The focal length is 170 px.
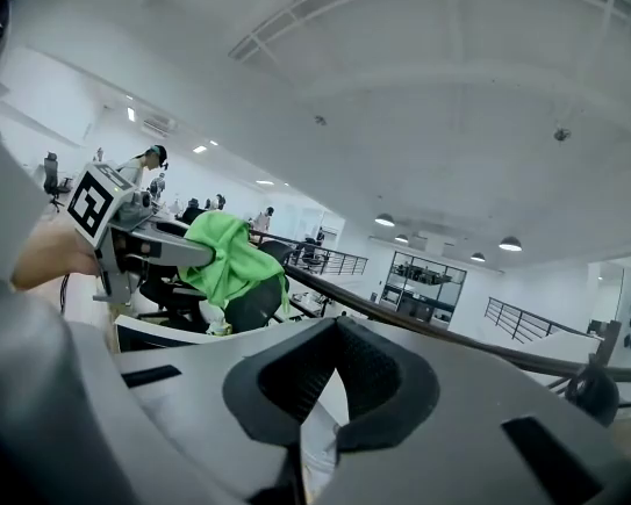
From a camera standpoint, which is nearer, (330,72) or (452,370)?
(452,370)

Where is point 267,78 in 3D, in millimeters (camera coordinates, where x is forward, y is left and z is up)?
(1860, 794, 2538)

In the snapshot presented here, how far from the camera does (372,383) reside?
73 millimetres

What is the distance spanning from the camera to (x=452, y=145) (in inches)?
85.03

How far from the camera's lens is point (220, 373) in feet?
0.186

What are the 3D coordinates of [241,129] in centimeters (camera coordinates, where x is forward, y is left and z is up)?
(247.2, 131.8, 203.6)

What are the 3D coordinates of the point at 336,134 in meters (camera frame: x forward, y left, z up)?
(2.814, -0.351, 2.200)

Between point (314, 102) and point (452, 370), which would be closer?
point (452, 370)

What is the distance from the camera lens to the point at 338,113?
7.768ft

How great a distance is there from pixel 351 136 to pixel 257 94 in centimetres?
178.4

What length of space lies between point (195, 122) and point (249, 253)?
324.1 cm

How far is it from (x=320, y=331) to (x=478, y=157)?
3885 millimetres

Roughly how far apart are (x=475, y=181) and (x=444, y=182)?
69.2 cm

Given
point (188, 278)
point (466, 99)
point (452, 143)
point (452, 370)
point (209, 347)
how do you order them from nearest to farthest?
point (452, 370), point (209, 347), point (188, 278), point (466, 99), point (452, 143)

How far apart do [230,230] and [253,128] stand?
3240 millimetres

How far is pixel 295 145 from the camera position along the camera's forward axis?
305.5 centimetres

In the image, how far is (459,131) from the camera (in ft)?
6.061

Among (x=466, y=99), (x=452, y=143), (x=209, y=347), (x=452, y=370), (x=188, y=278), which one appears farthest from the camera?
(x=452, y=143)

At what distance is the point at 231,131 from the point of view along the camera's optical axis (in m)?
2.451

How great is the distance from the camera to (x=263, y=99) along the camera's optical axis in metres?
2.135

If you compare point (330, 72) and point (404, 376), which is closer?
point (404, 376)

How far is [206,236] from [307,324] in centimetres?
19.8

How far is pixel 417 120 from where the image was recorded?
2.010m
